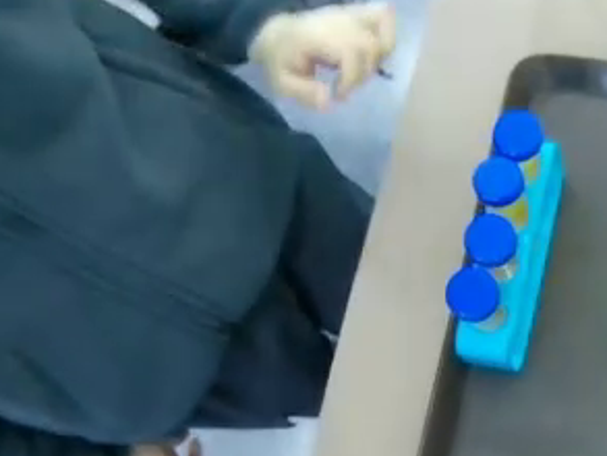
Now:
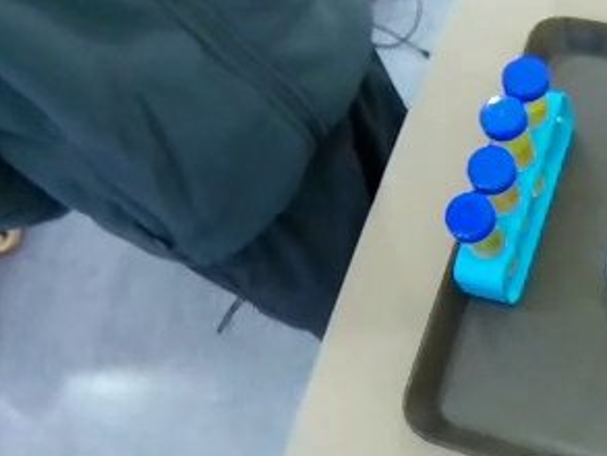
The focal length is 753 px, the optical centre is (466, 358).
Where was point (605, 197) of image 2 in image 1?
[602, 248]
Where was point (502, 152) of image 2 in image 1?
[499, 220]
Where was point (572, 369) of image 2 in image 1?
[584, 436]
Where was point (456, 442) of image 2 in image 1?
out of view
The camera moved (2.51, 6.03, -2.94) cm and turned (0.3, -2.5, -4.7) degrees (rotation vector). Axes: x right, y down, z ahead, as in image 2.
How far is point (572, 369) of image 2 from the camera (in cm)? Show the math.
In image 1: (584, 436)
Lens distortion: small
With the camera's turn undone = (584, 436) rotated by (-0.3, 2.5, 4.7) degrees = (611, 451)
Disparity in y = 451 - 369 = 82 px
Pixels from centre = 451 - 358 = 93 px
Depth = (focal length * move down - pixels from centre * move ahead) / disparity = (753 * 6.03 - 93 * (-2.94)) / 82 = (4540.59 - (-273.42)) / 82 = 4814.01 / 82 = 58.7 cm
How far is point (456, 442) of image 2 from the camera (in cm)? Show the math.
In image 1: out of view, so can't triangulate
Depth by eye ≈ 56.9 cm
